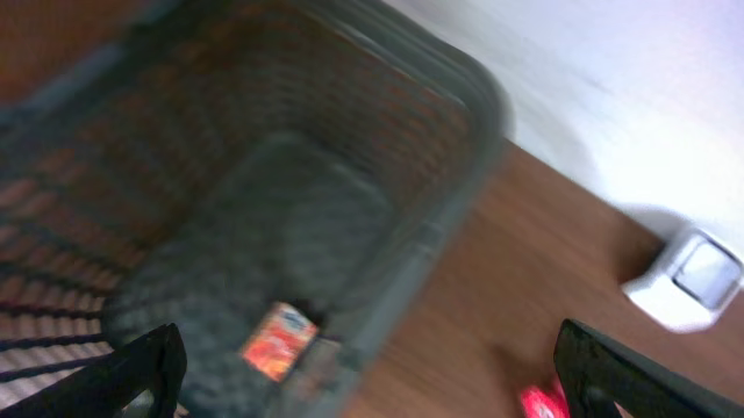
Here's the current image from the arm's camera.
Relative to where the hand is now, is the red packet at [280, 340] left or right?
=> Left
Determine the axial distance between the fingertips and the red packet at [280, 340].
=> Approximately 9.7 inches
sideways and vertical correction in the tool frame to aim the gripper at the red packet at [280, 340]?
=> Left by 4.1 inches, down by 9.8 inches
